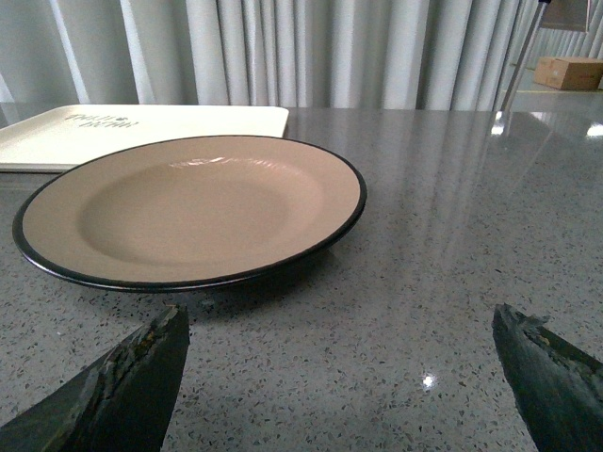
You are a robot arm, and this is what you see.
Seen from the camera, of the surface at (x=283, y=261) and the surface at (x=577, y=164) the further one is the surface at (x=577, y=164).
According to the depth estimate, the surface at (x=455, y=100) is 693 mm from the camera.
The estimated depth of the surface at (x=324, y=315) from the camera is 220 mm.
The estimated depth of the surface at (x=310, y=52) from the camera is 630 mm.
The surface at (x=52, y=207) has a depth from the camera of 243 mm.
